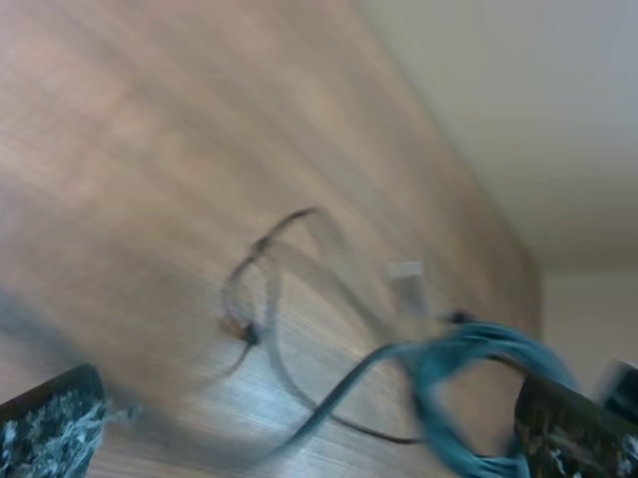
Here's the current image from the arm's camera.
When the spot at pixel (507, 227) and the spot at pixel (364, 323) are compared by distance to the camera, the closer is the spot at pixel (364, 323).
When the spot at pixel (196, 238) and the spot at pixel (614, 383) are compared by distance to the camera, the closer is the spot at pixel (614, 383).
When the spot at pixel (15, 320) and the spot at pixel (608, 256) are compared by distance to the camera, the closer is the spot at pixel (15, 320).
